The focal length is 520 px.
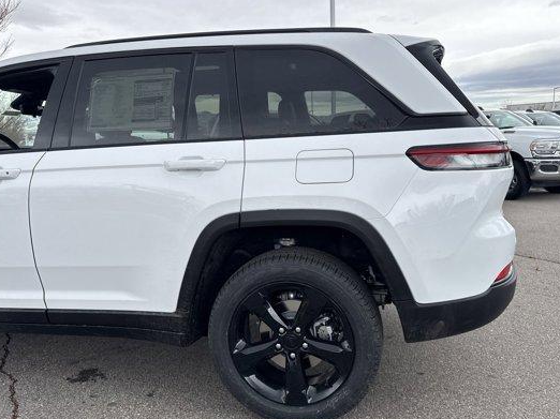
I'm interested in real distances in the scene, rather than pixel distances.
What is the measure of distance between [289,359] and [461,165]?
4.01ft

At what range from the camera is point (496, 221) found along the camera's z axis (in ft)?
8.21

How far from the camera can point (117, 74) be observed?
2789mm

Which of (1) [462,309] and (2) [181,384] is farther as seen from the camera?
(2) [181,384]

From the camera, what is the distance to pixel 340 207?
2.36 m

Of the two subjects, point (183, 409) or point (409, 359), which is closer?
point (183, 409)

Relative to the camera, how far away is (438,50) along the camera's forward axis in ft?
8.99

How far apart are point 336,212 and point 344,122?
0.43 m

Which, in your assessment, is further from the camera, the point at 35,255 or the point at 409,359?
the point at 409,359

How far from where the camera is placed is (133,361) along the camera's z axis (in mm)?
3314

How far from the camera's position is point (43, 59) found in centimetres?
291

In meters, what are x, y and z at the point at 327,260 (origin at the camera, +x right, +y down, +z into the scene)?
(0.23, 0.24, 2.47)

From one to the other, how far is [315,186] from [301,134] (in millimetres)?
269

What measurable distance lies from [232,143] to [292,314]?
2.90ft

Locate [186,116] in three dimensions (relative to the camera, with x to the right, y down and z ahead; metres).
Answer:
(-0.47, -0.47, 2.62)

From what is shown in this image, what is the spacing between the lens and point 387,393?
9.35 ft

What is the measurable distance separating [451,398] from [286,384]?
940mm

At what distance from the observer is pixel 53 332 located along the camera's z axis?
280 centimetres

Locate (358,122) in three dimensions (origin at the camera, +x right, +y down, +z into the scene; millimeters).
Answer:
(367, -405, 2436)

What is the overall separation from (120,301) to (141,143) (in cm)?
82

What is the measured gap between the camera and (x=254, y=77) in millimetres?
2617
